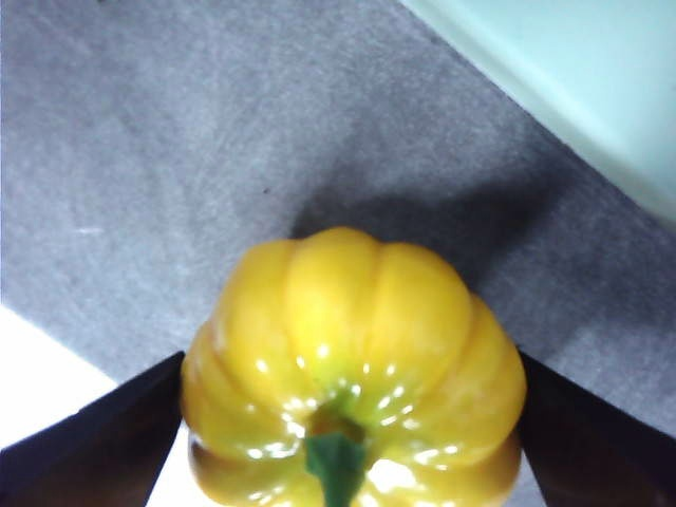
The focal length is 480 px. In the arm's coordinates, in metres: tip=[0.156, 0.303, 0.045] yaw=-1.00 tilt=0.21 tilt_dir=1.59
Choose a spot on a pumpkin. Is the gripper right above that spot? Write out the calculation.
Pumpkin: at (349, 318)
Spot straight below the gripper: (350, 366)
Error right in the picture ≈ 0.003 m
Error up in the picture ≈ 0.025 m
Picture right, in the arm's axes = (cos(yaw), sin(yaw)) = (cos(-1.00), sin(-1.00)) = (0.540, -0.841)
Picture up, in the arm's axes = (-sin(yaw), cos(yaw)) = (0.841, 0.540)
Move = error right × picture right + error up × picture up = 0.003 × (0.540, -0.841) + 0.025 × (0.841, 0.540) = (0.023, 0.011) m
Goal = tip + move = (0.156, 0.303) + (0.023, 0.011) = (0.179, 0.314) m
Length of the move = √(0.023² + 0.011²) = 0.025 m
Lined up (within 0.02 m)? 0.025 ≥ 0.02, so no
